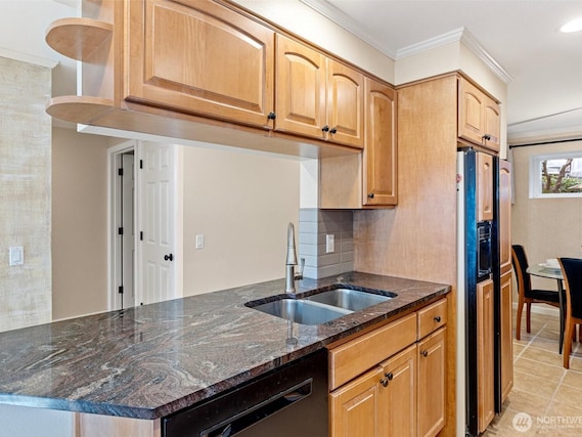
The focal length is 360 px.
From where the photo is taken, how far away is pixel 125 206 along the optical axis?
463 centimetres

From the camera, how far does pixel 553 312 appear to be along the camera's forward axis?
4.76 metres

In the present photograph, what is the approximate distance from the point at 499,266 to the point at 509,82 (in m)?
1.53

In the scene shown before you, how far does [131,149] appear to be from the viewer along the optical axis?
4.35 meters

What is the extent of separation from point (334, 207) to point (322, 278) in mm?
464

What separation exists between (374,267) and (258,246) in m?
1.73

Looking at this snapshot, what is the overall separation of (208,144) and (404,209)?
51.5 inches

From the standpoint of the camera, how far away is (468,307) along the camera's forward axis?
210 cm

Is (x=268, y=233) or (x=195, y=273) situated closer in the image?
(x=195, y=273)

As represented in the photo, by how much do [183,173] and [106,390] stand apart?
259 cm

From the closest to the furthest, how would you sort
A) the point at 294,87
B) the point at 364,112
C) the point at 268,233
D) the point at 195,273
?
1. the point at 294,87
2. the point at 364,112
3. the point at 195,273
4. the point at 268,233

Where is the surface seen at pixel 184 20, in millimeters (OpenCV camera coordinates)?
(-372, -689, 1242)

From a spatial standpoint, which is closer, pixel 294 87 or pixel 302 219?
pixel 294 87

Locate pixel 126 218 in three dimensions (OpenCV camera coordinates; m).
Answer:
(-2.17, 0.00, 4.66)

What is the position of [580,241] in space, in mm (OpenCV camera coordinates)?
(3535, 276, 4511)

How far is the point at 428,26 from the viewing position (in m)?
2.03

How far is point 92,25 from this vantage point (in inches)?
42.3

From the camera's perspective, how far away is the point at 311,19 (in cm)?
176

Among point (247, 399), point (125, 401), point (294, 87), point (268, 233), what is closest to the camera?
point (125, 401)

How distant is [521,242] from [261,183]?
3.62m

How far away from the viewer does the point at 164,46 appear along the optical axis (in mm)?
1186

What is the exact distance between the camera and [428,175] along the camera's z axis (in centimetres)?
222

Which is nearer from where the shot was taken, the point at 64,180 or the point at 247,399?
the point at 247,399
